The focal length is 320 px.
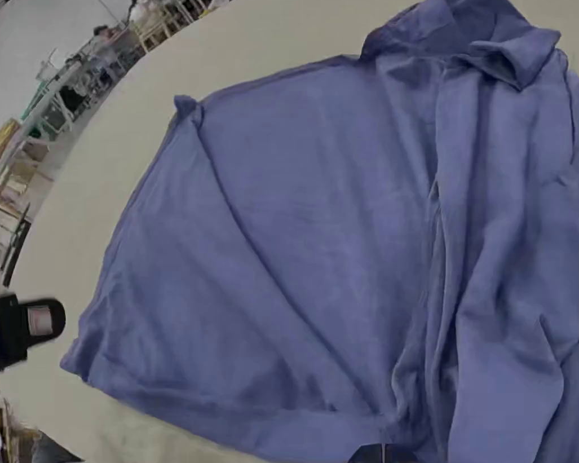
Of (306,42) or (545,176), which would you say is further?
(306,42)

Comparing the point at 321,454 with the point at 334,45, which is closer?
the point at 321,454

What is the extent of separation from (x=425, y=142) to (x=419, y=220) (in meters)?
0.07

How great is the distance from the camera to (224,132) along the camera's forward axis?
0.38 meters

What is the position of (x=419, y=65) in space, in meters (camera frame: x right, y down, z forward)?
(0.110, -0.166, 0.269)

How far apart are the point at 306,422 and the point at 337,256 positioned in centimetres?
10.8

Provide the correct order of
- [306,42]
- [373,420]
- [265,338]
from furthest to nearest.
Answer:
[306,42], [265,338], [373,420]

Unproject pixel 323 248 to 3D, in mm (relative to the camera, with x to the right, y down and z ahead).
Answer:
(23, 12, 219)

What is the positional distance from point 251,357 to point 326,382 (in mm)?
59

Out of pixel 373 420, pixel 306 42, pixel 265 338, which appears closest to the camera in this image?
pixel 373 420

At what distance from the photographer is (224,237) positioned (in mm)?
277

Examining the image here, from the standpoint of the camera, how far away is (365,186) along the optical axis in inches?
9.03

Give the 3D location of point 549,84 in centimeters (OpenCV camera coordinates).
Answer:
(20.5, -14.5, 19.9)

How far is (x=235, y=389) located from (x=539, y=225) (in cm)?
22.5

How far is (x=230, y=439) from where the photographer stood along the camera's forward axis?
19.4 centimetres

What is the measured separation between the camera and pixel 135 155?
0.53 m

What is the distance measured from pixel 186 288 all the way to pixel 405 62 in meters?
0.29

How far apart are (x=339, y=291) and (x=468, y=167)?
4.67 inches

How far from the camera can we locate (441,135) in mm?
215

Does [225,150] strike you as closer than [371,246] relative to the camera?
No

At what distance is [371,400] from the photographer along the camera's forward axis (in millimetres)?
158

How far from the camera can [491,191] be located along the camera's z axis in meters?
0.17

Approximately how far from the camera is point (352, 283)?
7.65 inches
